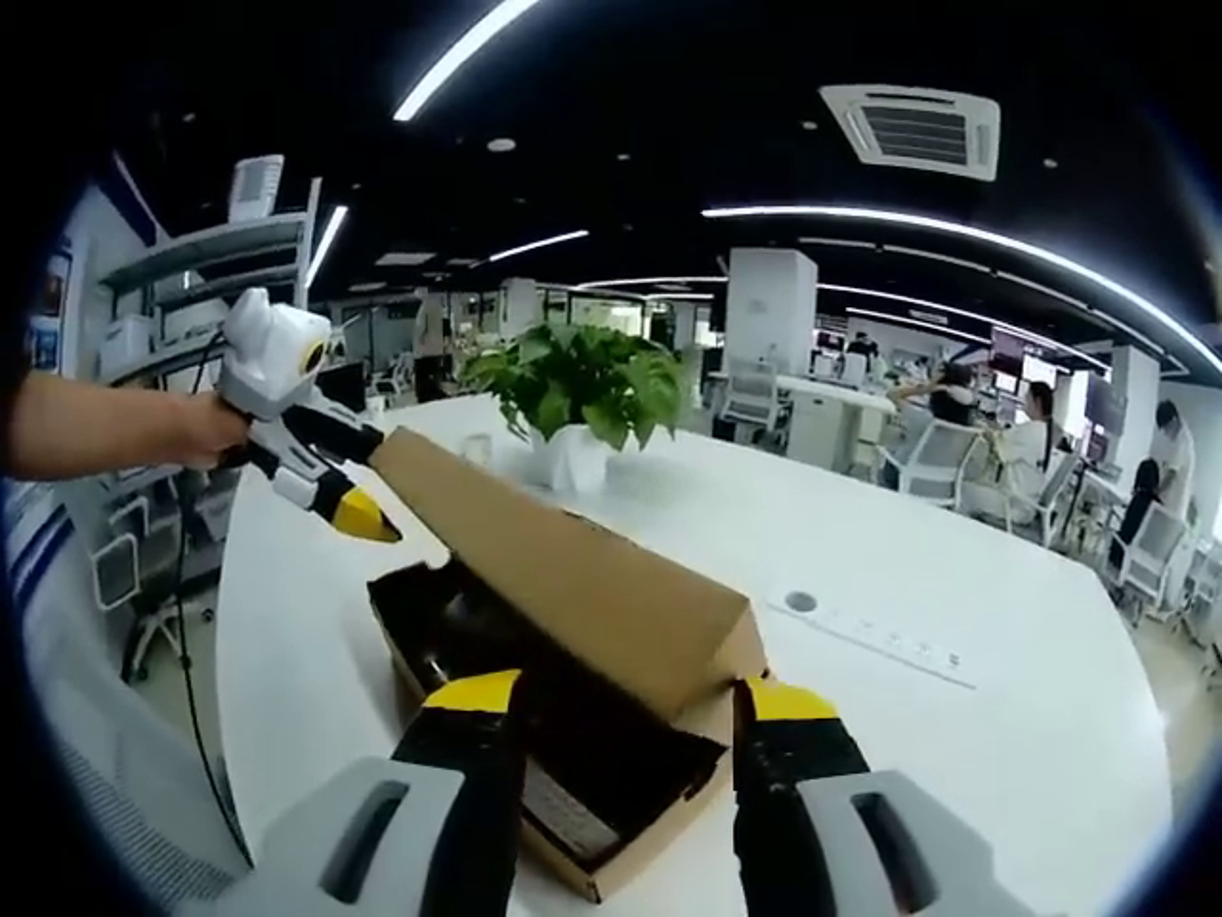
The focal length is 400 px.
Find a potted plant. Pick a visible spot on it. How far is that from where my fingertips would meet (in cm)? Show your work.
Where the fingertips would meet: pixel (661, 655), depth ≈ 12.8 cm
Potted plant: pixel (575, 386), depth ≈ 61.5 cm
Forward = object depth − fingertip depth = 61.5 − 12.8 = 48.7 cm
Right of the fingertips ≈ -9.4 cm
Down from the fingertips ≈ -21.7 cm
Straight-line distance = √(forward² + right² + down²) = √(48.7² + (-9.4)² + (-21.7)²) = 54.1 cm
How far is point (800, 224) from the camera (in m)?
3.798
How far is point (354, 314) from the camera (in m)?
5.047
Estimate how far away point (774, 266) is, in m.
4.466
